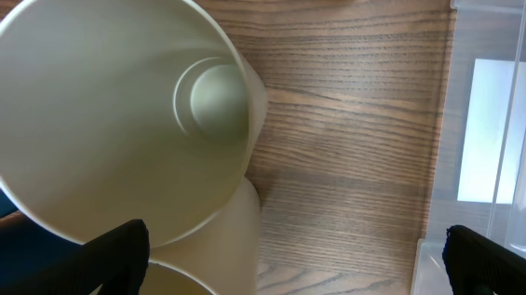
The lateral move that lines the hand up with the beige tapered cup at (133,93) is 100 millimetres to the left.
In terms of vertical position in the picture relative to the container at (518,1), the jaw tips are further down.
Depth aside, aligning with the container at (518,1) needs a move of 181 millimetres to the right and 58 millimetres up.
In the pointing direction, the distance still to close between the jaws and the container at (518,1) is 198 millimetres.
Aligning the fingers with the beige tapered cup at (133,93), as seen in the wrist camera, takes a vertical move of 11 millimetres up.
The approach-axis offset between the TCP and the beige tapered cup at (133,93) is 102 millimetres.
